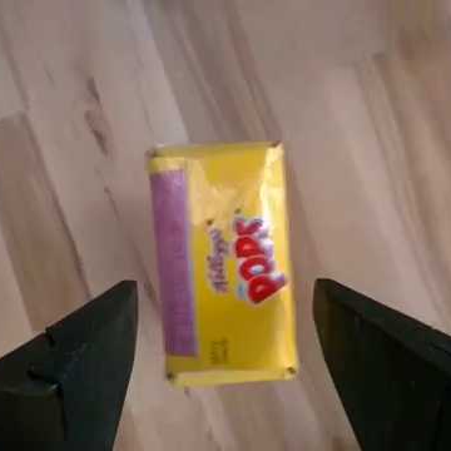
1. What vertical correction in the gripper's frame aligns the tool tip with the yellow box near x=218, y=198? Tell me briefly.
The gripper should go 2 cm up.
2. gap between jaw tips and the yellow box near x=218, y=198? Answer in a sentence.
The separation between the fingertips and the yellow box near x=218, y=198 measures 3 cm.
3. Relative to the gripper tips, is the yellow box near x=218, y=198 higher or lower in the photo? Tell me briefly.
In the photo, the yellow box near x=218, y=198 appears higher than the gripper tips.
